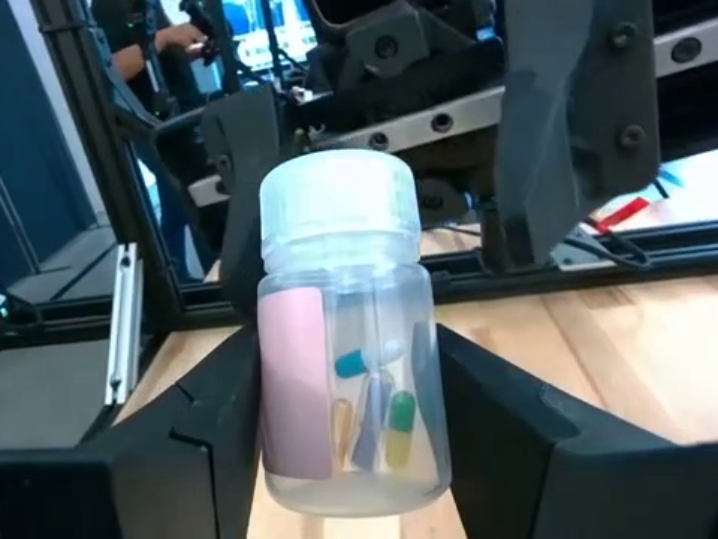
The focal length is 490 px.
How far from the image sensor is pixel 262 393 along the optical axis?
0.288 ft

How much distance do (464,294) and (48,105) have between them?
4014 mm

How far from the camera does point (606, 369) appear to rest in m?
0.369

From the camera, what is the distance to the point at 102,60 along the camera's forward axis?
1.266 ft

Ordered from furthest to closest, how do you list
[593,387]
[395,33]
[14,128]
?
1. [14,128]
2. [593,387]
3. [395,33]

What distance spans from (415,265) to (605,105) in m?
0.070

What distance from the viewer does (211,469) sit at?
0.059 meters

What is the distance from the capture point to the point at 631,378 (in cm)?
35.8

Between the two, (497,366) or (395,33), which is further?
(395,33)

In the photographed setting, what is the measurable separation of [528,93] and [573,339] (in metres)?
0.350

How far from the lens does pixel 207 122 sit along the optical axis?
0.482 feet

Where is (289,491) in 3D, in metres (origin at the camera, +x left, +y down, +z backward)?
(0.012, 0.038, -0.081)

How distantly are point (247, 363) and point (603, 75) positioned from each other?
10.5 cm

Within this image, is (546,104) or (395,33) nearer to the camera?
(546,104)

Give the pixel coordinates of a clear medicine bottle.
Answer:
(349, 360)

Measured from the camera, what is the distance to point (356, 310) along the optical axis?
3.23 inches

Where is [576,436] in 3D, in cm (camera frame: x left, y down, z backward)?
(-2.7, 2.1, -6.4)

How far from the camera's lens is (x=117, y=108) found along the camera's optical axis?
1.305 feet
